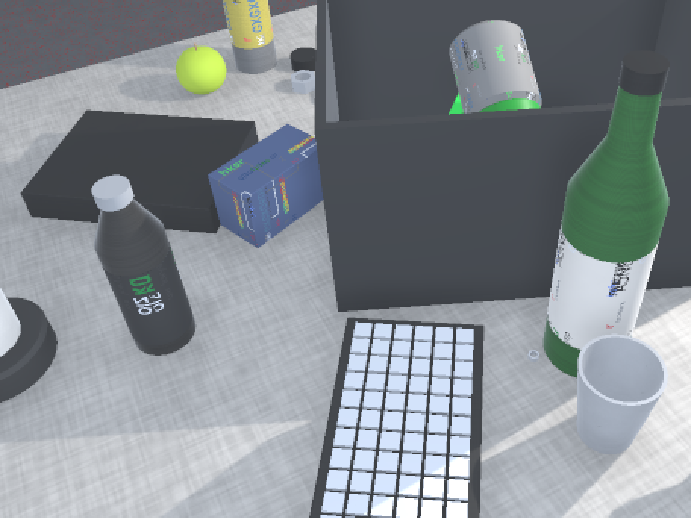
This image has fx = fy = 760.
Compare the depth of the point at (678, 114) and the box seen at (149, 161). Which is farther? Measured from the camera, the farther of the point at (678, 114) and the box seen at (149, 161) is the box seen at (149, 161).
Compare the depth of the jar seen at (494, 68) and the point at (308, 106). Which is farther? Measured from the camera, the farther of the jar seen at (494, 68) and the point at (308, 106) is the point at (308, 106).
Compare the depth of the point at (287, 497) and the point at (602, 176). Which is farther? Measured from the camera, the farther of the point at (287, 497) and the point at (602, 176) is the point at (287, 497).
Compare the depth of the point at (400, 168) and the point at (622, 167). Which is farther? Measured from the camera, the farther of the point at (400, 168) and the point at (622, 167) is the point at (400, 168).
